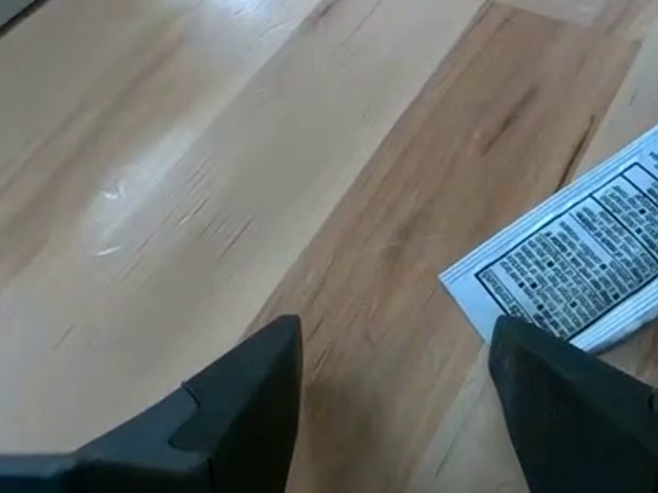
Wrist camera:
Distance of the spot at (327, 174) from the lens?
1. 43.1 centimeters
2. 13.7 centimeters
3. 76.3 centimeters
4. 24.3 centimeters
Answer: 2
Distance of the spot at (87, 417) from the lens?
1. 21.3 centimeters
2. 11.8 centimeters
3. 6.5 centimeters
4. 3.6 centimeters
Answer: 2
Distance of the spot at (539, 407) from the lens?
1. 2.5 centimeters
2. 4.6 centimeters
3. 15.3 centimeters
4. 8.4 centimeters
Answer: 4
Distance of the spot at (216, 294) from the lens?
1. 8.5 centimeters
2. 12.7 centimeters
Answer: 2
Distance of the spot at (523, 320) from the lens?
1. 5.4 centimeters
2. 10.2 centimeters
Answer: 2
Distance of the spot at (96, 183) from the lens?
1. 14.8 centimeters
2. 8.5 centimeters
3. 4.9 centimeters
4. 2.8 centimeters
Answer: 1
